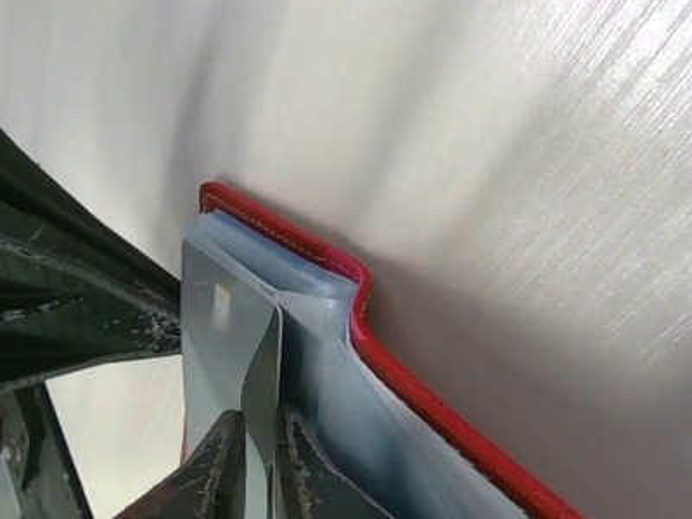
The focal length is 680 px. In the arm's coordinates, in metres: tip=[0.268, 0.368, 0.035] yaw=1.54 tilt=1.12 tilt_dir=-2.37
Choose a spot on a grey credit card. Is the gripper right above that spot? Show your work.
Grey credit card: at (232, 320)
Going straight down, the gripper lands at: (335, 406)
Gap right in the image ~ -0.013 m
Gap up in the image ~ 0.021 m
Image right, in the arm's axes = (cos(yaw), sin(yaw)) = (cos(1.54), sin(1.54)) = (0.031, 1.000)
Image up, in the arm's axes = (-sin(yaw), cos(yaw)) = (-1.000, 0.031)
Move = gap right * image right + gap up * image up = -0.013 * (0.031, 1.000) + 0.021 * (-1.000, 0.031) = (-0.021, -0.012) m
New position = tip + move = (0.268, 0.368) + (-0.021, -0.012) = (0.247, 0.356) m
Distance to move = sqrt((-0.021)**2 + (-0.012)**2) = 0.024 m
Lined up (within 0.02 m)? 0.024 >= 0.02, so no
